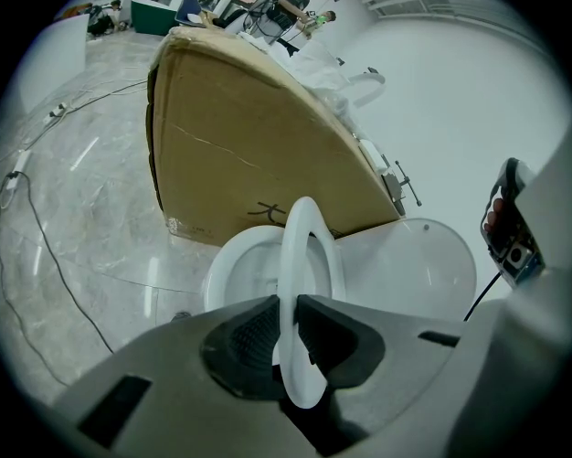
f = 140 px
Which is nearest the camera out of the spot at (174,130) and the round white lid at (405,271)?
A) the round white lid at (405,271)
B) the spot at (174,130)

B

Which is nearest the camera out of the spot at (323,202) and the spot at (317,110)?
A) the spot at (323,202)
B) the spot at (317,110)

B

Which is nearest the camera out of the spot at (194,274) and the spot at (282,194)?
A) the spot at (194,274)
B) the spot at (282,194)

B

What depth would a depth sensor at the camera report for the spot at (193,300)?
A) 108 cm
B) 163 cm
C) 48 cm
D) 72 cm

C

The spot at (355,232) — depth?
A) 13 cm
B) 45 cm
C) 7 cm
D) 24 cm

B

